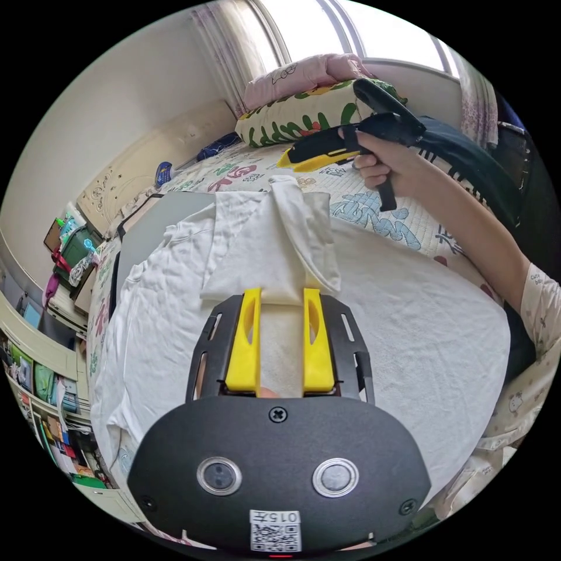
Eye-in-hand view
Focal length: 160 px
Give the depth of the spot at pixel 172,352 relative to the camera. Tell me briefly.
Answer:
About 20.8 centimeters.
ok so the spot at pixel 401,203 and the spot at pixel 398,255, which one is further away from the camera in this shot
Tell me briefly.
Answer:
That's the spot at pixel 401,203.
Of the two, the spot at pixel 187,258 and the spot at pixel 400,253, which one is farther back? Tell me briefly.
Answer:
the spot at pixel 187,258
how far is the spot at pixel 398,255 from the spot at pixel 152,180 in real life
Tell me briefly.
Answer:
About 220.4 centimeters.
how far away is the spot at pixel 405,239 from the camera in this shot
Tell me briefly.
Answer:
The camera is 22.6 centimeters from the spot at pixel 405,239.
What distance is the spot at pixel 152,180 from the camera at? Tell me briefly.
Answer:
I'd say 122.6 centimeters.
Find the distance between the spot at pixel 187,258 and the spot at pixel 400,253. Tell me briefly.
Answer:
I'd say 40.5 centimeters.
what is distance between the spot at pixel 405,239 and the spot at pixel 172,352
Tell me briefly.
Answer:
roughly 42.3 centimeters
